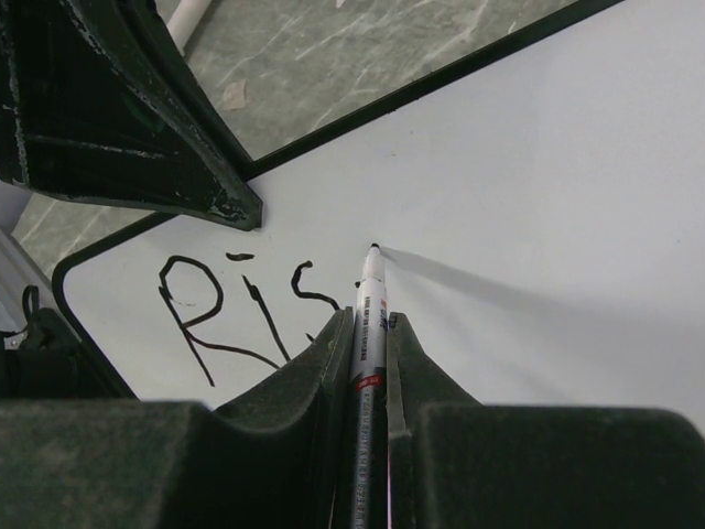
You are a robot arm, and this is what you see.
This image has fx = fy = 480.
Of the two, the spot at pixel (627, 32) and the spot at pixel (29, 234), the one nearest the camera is the spot at pixel (627, 32).
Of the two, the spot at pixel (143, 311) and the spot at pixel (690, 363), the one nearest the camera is the spot at pixel (690, 363).
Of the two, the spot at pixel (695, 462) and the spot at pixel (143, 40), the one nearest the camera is the spot at pixel (695, 462).
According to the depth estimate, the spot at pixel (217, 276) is 0.220 m from the camera.
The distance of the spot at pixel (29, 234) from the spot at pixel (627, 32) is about 0.729 m.
